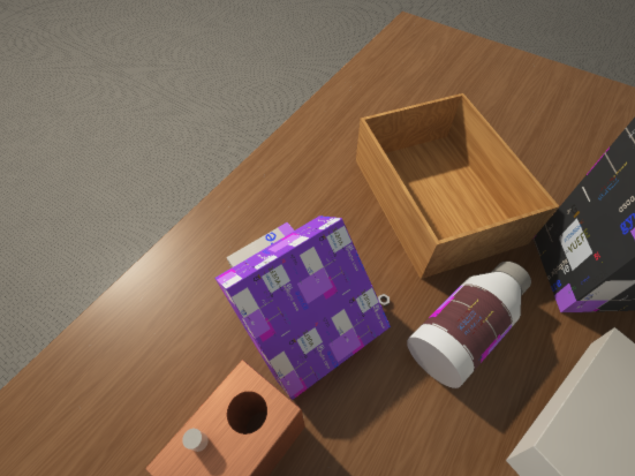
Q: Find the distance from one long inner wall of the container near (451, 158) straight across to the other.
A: 11.0 cm.
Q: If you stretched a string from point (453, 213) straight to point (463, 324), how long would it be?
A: 14.8 cm.
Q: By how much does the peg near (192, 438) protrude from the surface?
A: 1.4 cm.
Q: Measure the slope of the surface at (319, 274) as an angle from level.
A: 46 deg.
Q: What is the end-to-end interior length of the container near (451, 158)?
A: 15.3 cm.
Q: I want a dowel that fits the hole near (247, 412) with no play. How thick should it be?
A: 2.5 cm.
